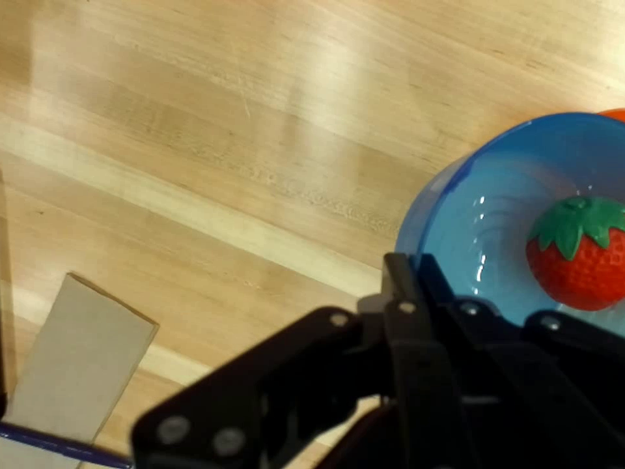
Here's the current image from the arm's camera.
### Depth to point (163, 207), please.
About 359 millimeters from the camera.

### Estimate the camera's range to the red toy strawberry.
I'd say 182 millimeters.

### Check whether the distance from the camera to the translucent blue bowl at (495, 188) is below 100 millimeters. Reply YES or NO.
NO

